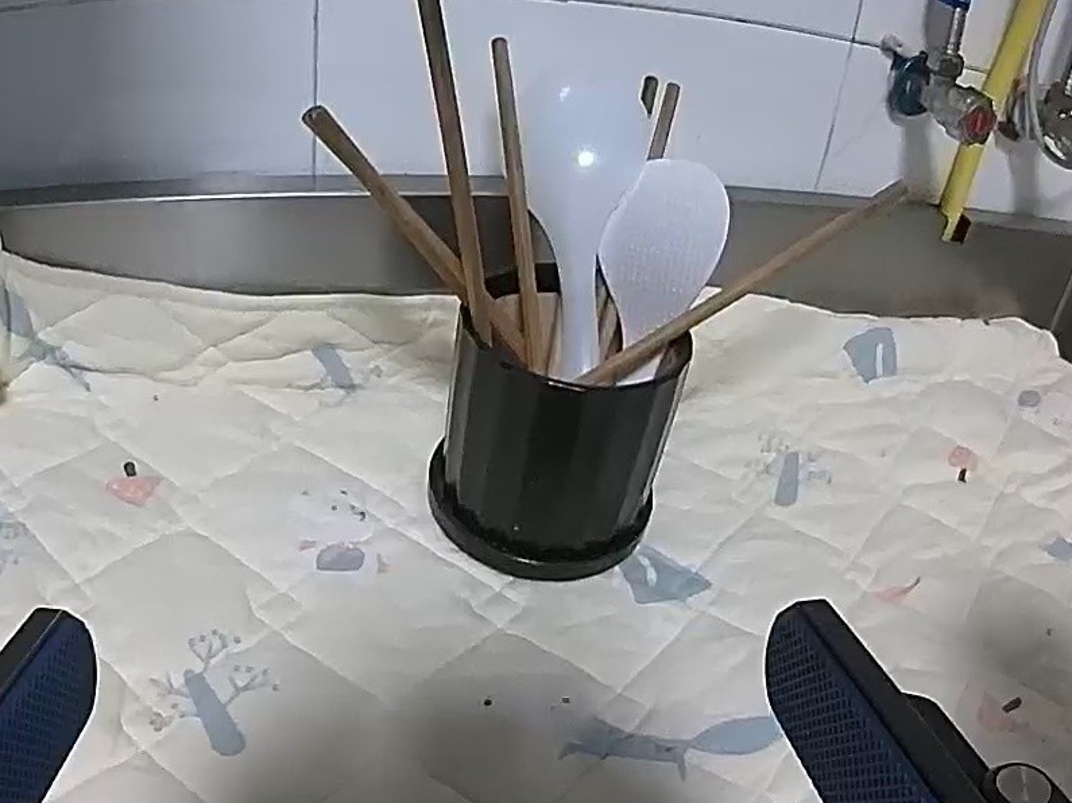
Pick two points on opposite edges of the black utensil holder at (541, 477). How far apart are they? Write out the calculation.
Real size ≈ 9.5 cm
Opposite edges: (447, 424), (656, 467)
Size in the image = √((656 - 447)² + (467 - 424)²) = 213 px
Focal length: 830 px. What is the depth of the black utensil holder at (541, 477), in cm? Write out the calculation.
Distance = focal length × real size / size in the image = 830 × 9.5 / 213 = 37.0 cm
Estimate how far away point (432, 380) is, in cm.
48.5
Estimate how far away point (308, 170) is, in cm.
45.7
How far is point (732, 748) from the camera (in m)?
0.302
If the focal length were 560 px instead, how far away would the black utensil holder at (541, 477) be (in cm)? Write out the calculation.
Distance = focal length × real size / size in the image = 560 × 9.5 / 213 = 25.0 cm
